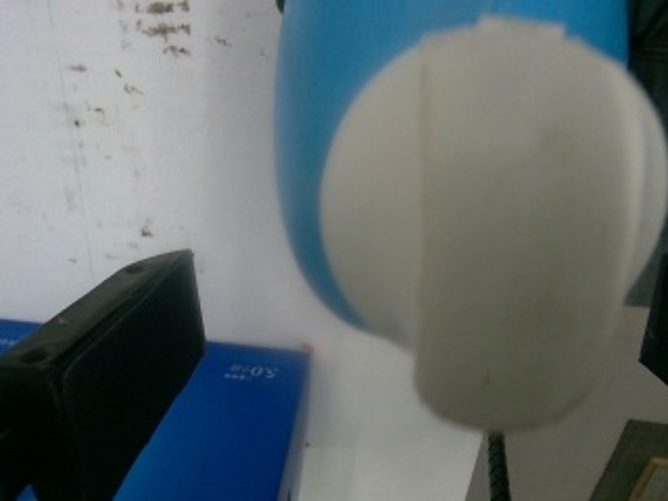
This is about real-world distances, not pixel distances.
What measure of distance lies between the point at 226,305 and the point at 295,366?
0.07 m

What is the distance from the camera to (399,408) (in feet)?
1.16

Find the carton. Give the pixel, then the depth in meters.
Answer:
(216, 416), 0.272 meters

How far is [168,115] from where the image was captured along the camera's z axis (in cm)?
28.1

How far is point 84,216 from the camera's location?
1.022 feet

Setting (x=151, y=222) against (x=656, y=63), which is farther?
(x=656, y=63)

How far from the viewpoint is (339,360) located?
0.34 metres

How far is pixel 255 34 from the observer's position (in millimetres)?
259

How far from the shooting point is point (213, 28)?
260mm

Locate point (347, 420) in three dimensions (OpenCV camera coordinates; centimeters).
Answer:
(1.1, 13.6, 36.1)

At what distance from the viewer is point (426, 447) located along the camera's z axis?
0.37 m

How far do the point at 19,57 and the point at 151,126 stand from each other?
79mm

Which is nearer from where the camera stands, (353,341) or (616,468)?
(353,341)

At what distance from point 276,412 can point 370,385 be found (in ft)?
0.30

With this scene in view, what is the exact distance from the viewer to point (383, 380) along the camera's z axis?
0.34 metres

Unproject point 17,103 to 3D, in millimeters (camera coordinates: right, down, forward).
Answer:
(-187, -88, 287)

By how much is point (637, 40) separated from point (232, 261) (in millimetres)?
390
